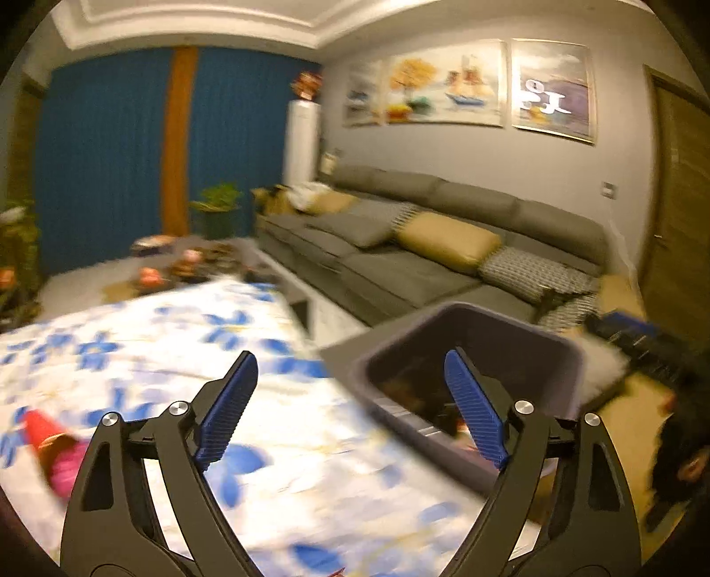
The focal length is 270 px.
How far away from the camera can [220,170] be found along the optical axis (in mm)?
2653

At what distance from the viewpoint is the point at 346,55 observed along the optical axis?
244.5 cm

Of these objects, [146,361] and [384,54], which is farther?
[384,54]

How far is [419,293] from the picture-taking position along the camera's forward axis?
121.6 centimetres

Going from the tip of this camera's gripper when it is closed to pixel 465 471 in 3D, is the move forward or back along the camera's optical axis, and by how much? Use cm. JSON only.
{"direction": "forward", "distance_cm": 4.1}

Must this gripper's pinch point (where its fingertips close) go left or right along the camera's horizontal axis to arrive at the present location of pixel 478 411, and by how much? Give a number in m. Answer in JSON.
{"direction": "right", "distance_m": 0.042}

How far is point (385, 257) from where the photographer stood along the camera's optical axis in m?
1.609

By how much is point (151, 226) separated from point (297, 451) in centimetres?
312.8

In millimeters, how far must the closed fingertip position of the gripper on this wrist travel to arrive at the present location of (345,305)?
1529

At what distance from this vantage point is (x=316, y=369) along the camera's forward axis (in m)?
0.324

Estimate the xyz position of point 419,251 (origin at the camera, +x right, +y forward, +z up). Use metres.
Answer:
(0.425, 1.687, 0.198)

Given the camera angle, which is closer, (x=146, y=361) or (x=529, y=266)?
(x=146, y=361)

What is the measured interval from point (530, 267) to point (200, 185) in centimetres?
314.4

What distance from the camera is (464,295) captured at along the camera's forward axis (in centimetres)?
119.9

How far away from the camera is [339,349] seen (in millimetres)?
761

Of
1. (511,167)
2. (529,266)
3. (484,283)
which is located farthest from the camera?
(511,167)

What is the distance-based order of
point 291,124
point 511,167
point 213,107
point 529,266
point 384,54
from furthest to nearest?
point 291,124 > point 213,107 > point 384,54 > point 511,167 > point 529,266

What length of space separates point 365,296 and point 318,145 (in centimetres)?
263.3

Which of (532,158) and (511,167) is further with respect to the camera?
(511,167)

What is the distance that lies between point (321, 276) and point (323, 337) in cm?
46.6

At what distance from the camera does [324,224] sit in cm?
198.0

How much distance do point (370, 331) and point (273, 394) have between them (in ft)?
2.034

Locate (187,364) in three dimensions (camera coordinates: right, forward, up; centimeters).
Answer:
(-21.4, 29.1, -10.6)

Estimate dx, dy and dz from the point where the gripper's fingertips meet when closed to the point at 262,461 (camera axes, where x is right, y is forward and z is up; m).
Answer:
(-0.081, 0.065, -0.127)

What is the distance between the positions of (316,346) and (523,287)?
1.100 metres

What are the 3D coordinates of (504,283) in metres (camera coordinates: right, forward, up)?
(0.784, 1.239, -0.007)

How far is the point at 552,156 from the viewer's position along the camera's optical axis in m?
1.266
